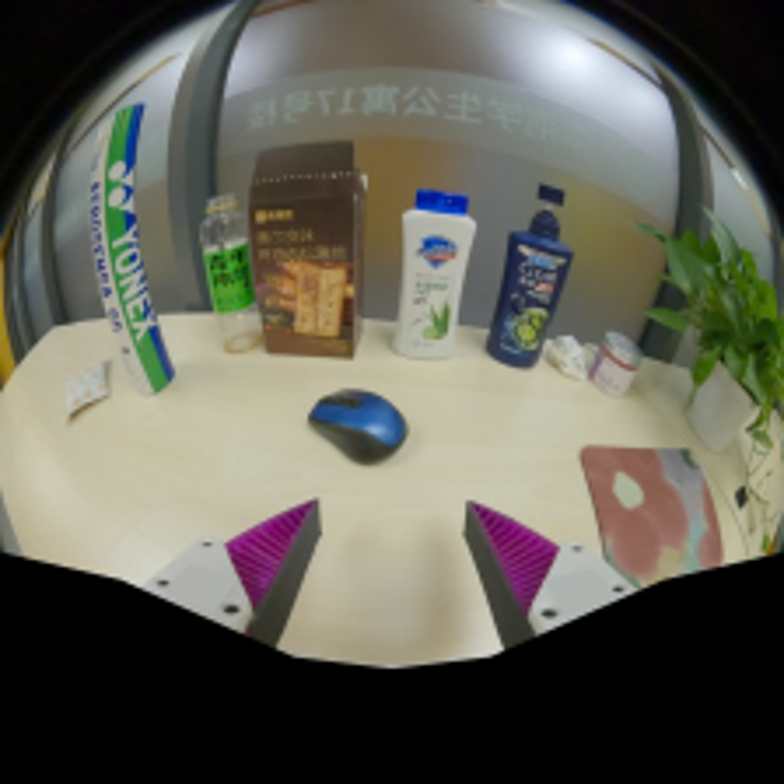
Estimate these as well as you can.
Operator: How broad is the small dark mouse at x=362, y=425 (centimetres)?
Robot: A gripper closing on the small dark mouse at x=362, y=425 needs an opening of about 5.0 centimetres.
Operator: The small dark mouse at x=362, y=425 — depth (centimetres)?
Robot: Looking through the camera, the small dark mouse at x=362, y=425 is about 24.7 centimetres away.
